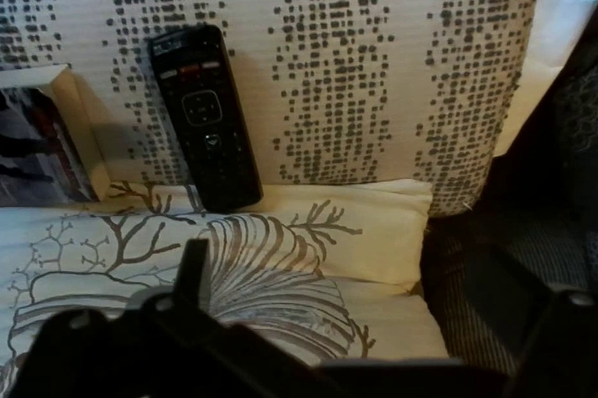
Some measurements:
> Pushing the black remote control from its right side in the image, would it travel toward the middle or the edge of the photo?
the edge
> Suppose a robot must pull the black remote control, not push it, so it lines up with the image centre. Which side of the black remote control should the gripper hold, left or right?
right
